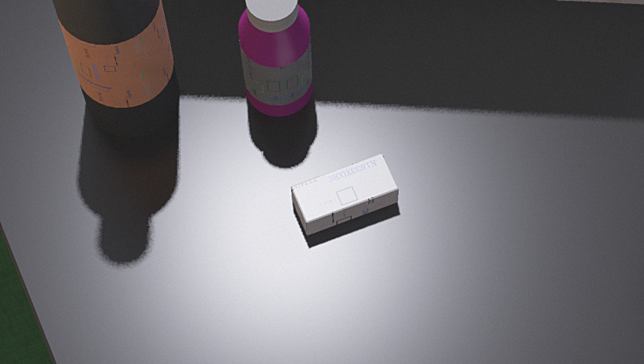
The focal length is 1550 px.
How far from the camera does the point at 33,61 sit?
3.297 ft

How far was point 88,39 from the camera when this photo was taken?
2.862 feet

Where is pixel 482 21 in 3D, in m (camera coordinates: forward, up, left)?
(1.012, 0.105, -0.105)

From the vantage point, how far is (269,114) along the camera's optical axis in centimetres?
98.3

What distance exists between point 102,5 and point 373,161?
200 millimetres

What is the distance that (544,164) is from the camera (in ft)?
3.172

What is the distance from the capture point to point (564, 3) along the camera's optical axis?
1017 millimetres

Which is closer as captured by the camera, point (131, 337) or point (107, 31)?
point (107, 31)

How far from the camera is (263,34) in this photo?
2.977ft

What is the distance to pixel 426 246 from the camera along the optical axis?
0.945 m

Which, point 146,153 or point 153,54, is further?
point 146,153

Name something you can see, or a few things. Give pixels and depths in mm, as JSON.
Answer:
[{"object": "box", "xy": [345, 194], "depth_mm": 938}]

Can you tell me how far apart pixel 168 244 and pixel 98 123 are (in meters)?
0.095

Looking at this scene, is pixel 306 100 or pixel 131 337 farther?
pixel 306 100

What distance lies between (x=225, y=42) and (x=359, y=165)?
5.26 inches

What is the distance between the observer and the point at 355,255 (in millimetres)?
943

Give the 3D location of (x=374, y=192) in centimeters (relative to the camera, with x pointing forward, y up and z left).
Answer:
(93.8, -0.6, -3.2)

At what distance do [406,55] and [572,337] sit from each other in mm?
215
